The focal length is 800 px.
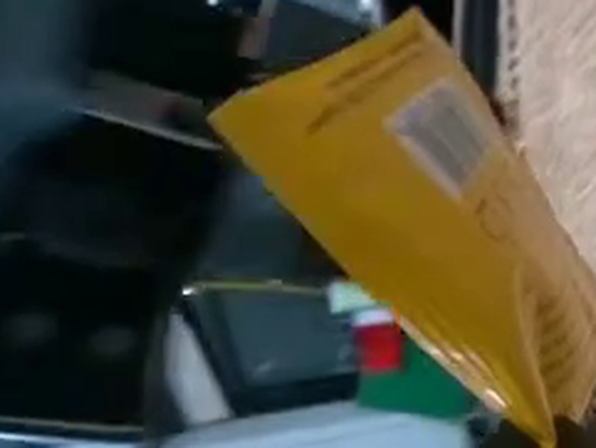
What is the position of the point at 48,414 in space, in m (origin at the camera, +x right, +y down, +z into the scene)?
(-0.055, 0.044, 0.192)

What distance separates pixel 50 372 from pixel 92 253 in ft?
0.094

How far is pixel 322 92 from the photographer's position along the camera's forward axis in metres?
0.092

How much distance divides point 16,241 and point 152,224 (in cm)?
3.2

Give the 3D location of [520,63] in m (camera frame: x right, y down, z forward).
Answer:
(0.185, -0.134, 0.661)

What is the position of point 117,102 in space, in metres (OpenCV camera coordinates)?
(-0.035, -0.024, 0.177)

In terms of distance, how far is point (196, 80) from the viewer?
0.606ft

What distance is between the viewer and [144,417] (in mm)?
196

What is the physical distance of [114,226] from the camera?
193mm

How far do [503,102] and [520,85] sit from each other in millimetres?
64

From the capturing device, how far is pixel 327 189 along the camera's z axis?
0.282 ft

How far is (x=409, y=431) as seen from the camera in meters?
4.454

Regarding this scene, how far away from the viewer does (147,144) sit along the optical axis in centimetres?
18.3

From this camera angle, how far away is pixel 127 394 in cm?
19.7

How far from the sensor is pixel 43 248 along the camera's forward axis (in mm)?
199

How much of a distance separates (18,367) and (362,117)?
0.426 feet
